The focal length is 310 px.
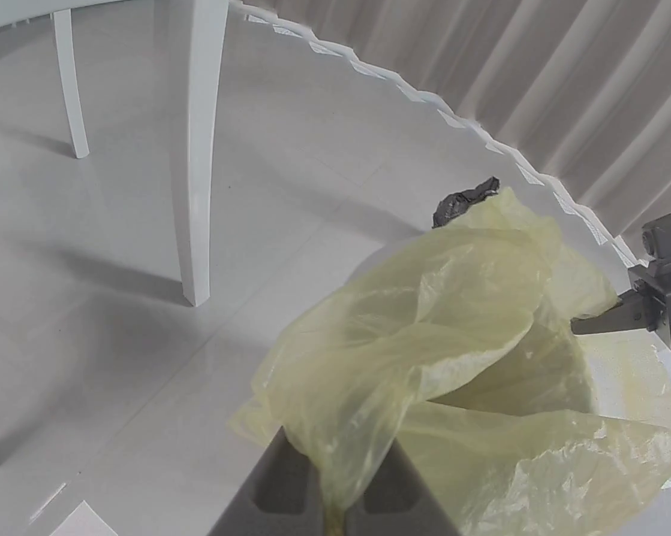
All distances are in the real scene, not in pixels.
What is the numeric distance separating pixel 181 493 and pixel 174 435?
6.5 cm

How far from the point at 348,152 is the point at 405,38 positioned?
72.9cm

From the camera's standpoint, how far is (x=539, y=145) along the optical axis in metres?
0.996

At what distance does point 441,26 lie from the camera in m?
0.883

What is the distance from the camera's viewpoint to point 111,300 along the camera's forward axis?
352mm

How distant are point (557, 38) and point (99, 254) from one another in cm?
133.7

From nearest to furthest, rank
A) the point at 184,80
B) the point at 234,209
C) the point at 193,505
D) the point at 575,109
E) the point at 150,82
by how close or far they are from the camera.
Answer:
the point at 184,80 < the point at 193,505 < the point at 234,209 < the point at 150,82 < the point at 575,109

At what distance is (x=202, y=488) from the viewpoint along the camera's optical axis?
283 mm

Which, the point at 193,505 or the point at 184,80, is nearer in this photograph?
the point at 184,80

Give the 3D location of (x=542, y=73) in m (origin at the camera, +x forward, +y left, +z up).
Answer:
(0.807, -0.715, 0.636)

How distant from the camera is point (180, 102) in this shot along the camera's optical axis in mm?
170

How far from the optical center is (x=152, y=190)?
46.4 cm

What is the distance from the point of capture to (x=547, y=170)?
40.25 inches

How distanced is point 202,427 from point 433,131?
3.322 feet

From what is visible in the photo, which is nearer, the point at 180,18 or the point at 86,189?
the point at 180,18

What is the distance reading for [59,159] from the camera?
1.379 ft

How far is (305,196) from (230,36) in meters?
0.877

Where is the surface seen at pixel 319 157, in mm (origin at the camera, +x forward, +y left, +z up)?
(659, 35, 246)

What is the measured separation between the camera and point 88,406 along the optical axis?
28.0cm

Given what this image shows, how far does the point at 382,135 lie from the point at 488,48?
1.844 feet

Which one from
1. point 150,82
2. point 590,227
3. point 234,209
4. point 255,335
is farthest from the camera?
point 590,227

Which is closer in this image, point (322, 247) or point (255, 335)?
point (255, 335)

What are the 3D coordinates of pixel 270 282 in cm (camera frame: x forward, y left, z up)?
(45.4, 9.5, -2.3)
